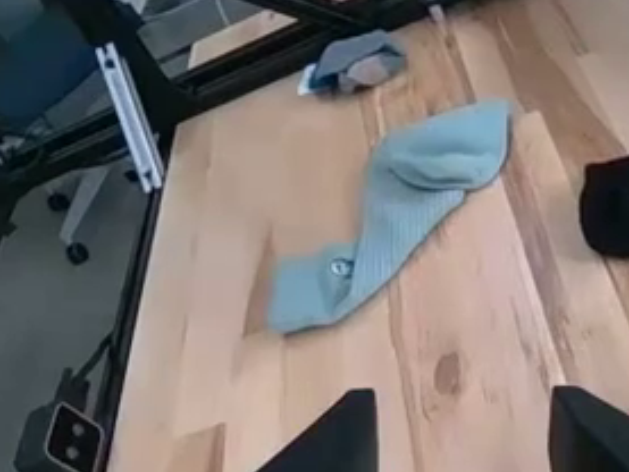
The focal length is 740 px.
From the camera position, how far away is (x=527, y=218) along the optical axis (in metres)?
0.496

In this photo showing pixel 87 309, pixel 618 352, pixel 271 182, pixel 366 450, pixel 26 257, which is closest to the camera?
pixel 366 450

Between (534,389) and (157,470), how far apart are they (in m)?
0.257

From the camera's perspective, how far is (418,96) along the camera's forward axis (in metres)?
0.665

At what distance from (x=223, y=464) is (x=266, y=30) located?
551mm

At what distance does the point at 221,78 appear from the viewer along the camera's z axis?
0.845m

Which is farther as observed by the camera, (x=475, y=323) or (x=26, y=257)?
(x=26, y=257)

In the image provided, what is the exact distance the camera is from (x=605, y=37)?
0.601m

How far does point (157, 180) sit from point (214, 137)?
74 millimetres

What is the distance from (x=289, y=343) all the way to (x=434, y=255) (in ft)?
0.394

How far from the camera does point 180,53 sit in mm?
920

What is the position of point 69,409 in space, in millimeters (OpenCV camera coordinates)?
(-166, 119, 516)

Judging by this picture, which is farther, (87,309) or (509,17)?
(87,309)

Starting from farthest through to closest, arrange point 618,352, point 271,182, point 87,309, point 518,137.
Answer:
1. point 87,309
2. point 271,182
3. point 518,137
4. point 618,352

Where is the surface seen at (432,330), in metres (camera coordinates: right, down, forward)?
(0.077, 0.061, 0.468)

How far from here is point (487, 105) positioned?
58.4cm

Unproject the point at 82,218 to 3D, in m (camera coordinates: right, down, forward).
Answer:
(-0.792, -0.054, 2.666)

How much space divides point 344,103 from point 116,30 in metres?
0.243

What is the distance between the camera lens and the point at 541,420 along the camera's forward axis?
385 mm

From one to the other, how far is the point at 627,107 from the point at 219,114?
0.441m

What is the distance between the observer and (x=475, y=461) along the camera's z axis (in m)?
0.387

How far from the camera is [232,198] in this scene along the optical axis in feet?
2.255
